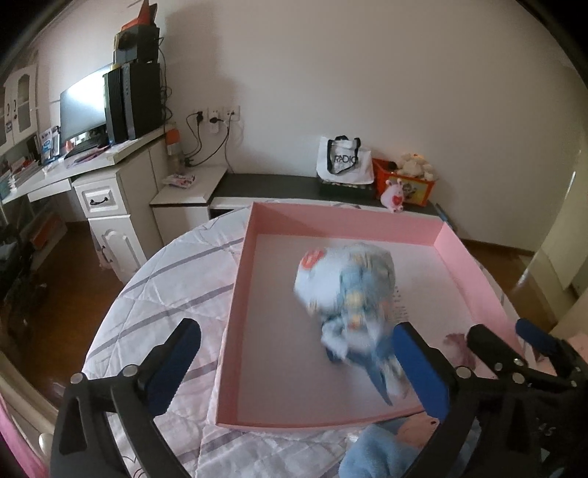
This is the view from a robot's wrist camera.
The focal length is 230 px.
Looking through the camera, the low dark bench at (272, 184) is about 113.4 centimetres away.
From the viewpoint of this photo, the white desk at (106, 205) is 73.1 centimetres away.
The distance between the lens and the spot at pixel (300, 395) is 17.8 centimetres.
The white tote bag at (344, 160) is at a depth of 105.0 centimetres.
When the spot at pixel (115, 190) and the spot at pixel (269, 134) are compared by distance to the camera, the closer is the spot at pixel (115, 190).
